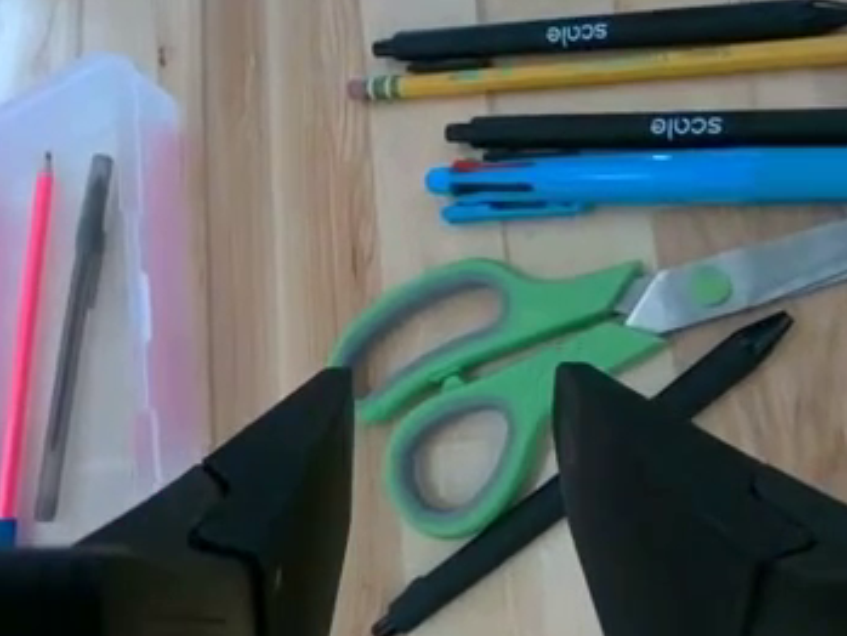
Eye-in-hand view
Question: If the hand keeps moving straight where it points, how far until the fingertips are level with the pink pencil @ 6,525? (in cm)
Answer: ~16.5 cm

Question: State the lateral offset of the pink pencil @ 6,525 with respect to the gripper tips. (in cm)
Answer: Left: 16.5 cm

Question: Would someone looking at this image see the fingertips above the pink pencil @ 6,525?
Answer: Yes

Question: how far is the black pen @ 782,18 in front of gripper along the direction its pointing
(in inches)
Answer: ~4.6 in

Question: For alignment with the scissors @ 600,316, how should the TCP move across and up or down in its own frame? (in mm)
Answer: Right: 48 mm / down: 30 mm

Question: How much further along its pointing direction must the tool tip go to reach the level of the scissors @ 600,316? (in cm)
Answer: ~10.0 cm

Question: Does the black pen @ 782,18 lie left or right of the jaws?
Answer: Right

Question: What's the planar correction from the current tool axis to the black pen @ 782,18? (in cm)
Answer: Right: 9.2 cm / up: 4.7 cm

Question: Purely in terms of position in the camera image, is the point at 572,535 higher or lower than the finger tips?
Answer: Lower

